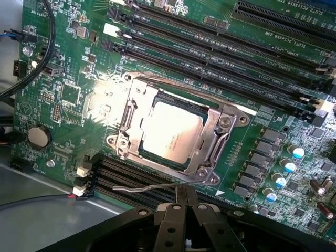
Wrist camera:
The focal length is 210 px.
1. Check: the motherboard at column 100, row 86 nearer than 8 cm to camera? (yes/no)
no
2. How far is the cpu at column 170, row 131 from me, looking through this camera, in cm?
16
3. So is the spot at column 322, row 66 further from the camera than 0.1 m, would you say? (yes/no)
yes
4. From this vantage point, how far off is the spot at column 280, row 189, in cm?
17
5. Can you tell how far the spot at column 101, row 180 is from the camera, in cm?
19
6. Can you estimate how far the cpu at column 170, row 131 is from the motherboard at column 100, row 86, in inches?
3
